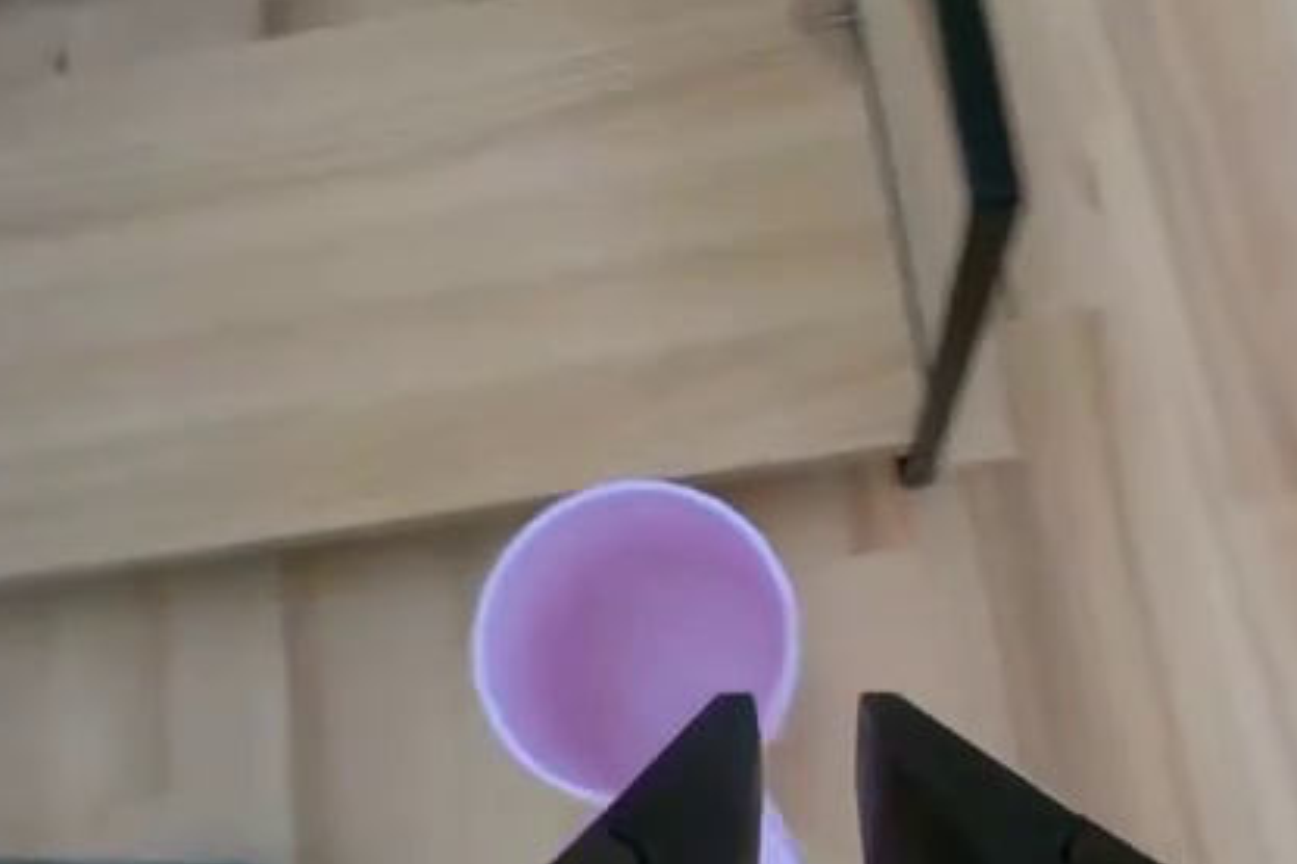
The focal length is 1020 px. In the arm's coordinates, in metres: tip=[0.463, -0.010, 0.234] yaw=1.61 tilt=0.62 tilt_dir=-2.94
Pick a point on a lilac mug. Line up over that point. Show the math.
Lilac mug: pixel (634, 640)
Spot straight below the gripper: (838, 793)
Offset right in the picture ≈ -0.069 m
Offset up in the picture ≈ 0.052 m
Picture right, in the arm's axes = (cos(yaw), sin(yaw)) = (cos(1.61), sin(1.61)) = (-0.039, 0.999)
Picture up, in the arm's axes = (-sin(yaw), cos(yaw)) = (-0.999, -0.039)
Move = offset right × picture right + offset up × picture up = -0.069 × (-0.039, 0.999) + 0.052 × (-0.999, -0.039) = (-0.049, -0.071) m
New position = tip + move = (0.463, -0.010) + (-0.049, -0.071) = (0.414, -0.081) m
Distance to move = √((-0.049)² + (-0.071)²) = 0.086 m
Lined up before the move (within 0.02 m)? 0.086 ≥ 0.02, so no
